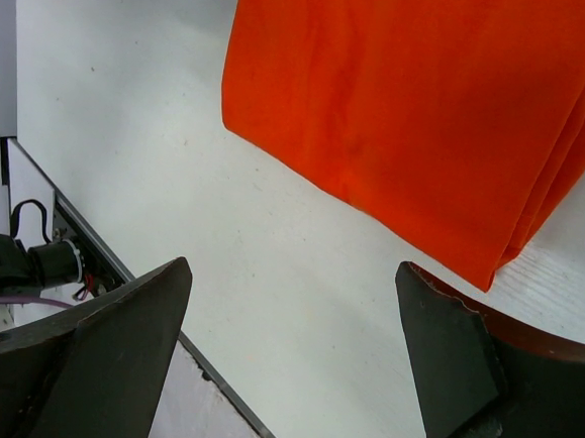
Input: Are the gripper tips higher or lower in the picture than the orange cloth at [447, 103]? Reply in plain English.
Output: In the picture, the gripper tips appear lower than the orange cloth at [447, 103].
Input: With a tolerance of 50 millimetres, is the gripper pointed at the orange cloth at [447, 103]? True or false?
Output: false
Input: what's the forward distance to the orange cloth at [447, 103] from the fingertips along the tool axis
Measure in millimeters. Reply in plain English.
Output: Approximately 97 millimetres.
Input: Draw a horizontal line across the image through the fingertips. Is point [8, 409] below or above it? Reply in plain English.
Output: Point [8, 409] appears below the fingertips in the image.
